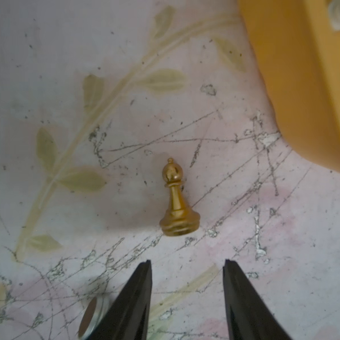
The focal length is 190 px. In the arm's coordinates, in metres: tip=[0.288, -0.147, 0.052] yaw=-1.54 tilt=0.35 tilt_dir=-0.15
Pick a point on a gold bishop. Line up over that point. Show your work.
Gold bishop: at (178, 203)
Spot straight below the gripper: (184, 235)
Error right in the picture ≈ -0.005 m
Error up in the picture ≈ 0.026 m
Picture right, in the arm's axes = (cos(yaw), sin(yaw)) = (cos(-1.54), sin(-1.54)) = (0.031, -1.000)
Picture up, in the arm's axes = (-sin(yaw), cos(yaw)) = (1.000, 0.031)
Move = error right × picture right + error up × picture up = -0.005 × (0.031, -1.000) + 0.026 × (1.000, 0.031) = (0.026, 0.006) m
Goal = tip + move = (0.288, -0.147) + (0.026, 0.006) = (0.314, -0.141) m
Distance to move = √(0.026² + 0.006²) = 0.027 m
Lined up already (within 0.02 m)? 0.027 ≥ 0.02, so no
